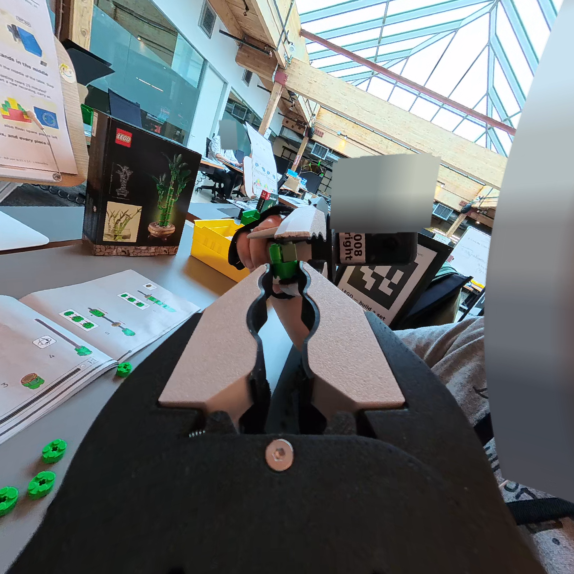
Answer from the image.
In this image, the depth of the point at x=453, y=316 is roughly 1.124m.
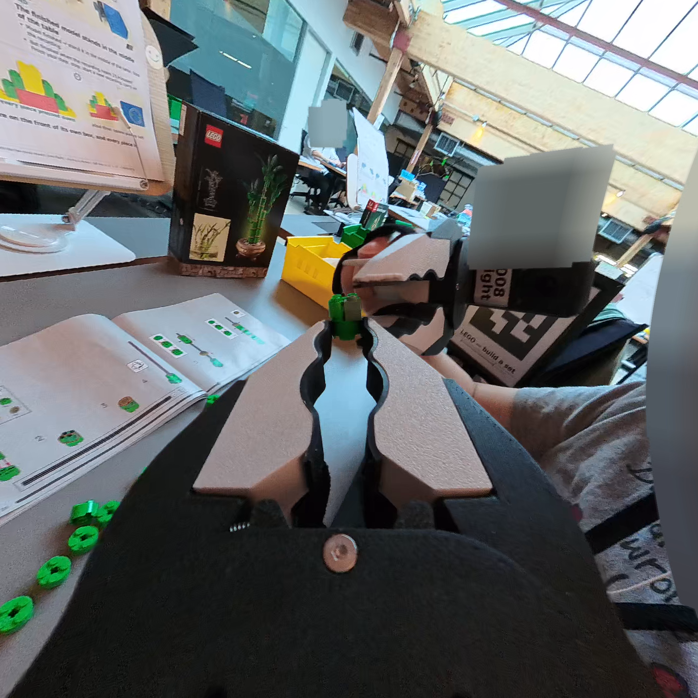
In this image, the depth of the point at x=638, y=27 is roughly 4.397m.
